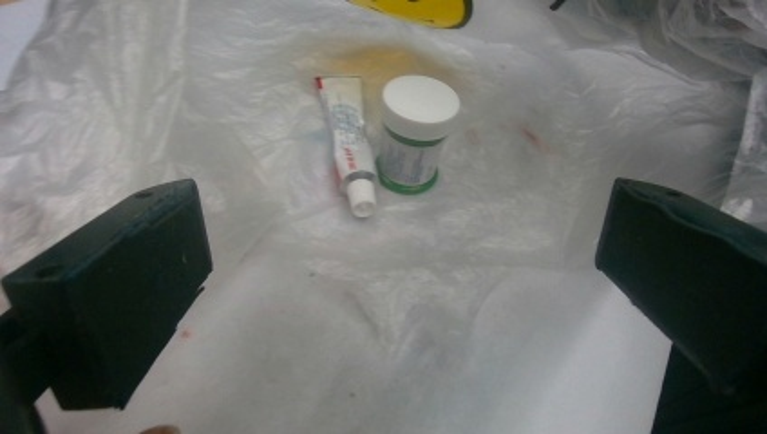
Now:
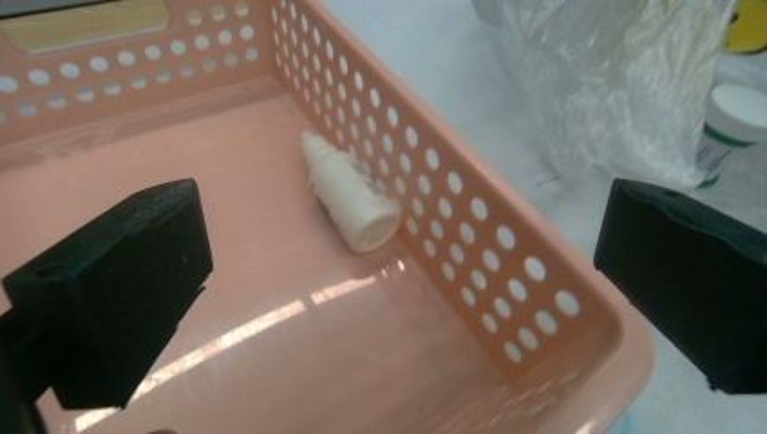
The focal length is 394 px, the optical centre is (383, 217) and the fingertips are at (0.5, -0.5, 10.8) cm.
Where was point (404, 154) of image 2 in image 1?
out of view
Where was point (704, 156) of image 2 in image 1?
[403, 161]
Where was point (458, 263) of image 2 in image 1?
out of view
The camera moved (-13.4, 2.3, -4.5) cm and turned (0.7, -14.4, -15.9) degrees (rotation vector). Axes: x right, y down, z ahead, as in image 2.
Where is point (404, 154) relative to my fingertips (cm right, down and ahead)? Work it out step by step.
In image 1: out of view, so can't triangulate
Depth by eye ≈ 18.1 cm
Right of the camera = (x - centre x) · depth / focal length = (404 - 383) · 18.1 / 394 = 1.0 cm
Down from the camera = (y - centre y) · depth / focal length = (154 - 217) · 18.1 / 394 = -2.9 cm
From the fingertips = (right, down, depth) - fingertips = (1.0, -2.9, 18.1) - (0.5, -0.5, 10.8) = (0.5, -2.4, 7.3) cm
If I closed now, would that point be between the fingertips? no
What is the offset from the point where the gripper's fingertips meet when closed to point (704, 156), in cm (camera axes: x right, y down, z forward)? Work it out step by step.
In image 1: (403, 161)
Lens distortion: small
Corrected for the turn = (403, 161) rotated by (-0.7, 14.4, 15.9) degrees = (519, 185)
Disparity in x = 519 - 704 = -185 px
Pixels from centre = 519 - 383 = 136 px
Depth = (focal length · move right - pixels from centre · move ahead) / disparity = (394 · (-13.4) - 136 · (-4.5)) / (-185) = (-5279.6 - (-612)) / (-185) = -4667.6 / (-185) = 25.2 cm
Right of the camera ≈ 20.8 cm
Down from the camera ≈ -4.0 cm
From the fingertips = (right, down, depth) - fingertips = (20.8, -4.0, 25.2) - (0.5, -0.5, 10.8) = (20.3, -3.5, 14.4) cm
If I closed now, would that point be between the fingertips? no
